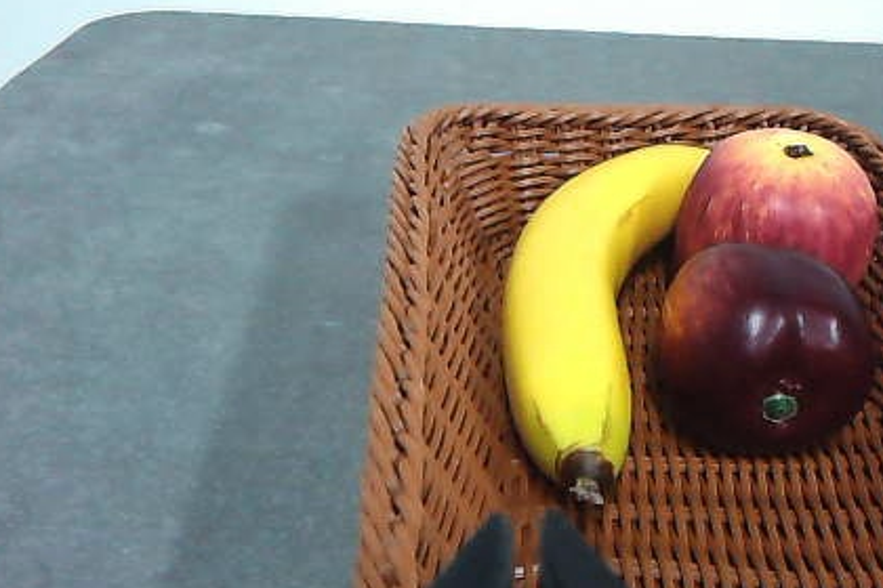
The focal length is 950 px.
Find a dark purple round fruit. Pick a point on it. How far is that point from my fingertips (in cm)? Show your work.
Where the fingertips would meet: pixel (534, 540), depth ≈ 12.3 cm
Dark purple round fruit: pixel (766, 358), depth ≈ 27.0 cm
Forward = object depth - fingertip depth = 27.0 - 12.3 = 14.7 cm
Right of the fingertips ≈ 6.7 cm
Down from the fingertips ≈ -1.7 cm
Straight-line distance = √(forward² + right² + down²) = √(14.7² + 6.7² + (-1.7)²) = 16.2 cm
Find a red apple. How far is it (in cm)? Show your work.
Pixel: (774, 185)
Opposite edges: (689, 193), (875, 211)
Span in pixels = √((875 - 689)² + (211 - 193)²) = 187 px
Real span ≈ 6.3 cm
Depth = focal length · real span / span in pixels = 950 · 6.3 / 187 = 32.0 cm
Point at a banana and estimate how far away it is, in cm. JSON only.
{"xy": [568, 393], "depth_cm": 26.2}
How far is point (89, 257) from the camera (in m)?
0.40
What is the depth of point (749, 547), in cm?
26.6
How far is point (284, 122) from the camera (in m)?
0.53
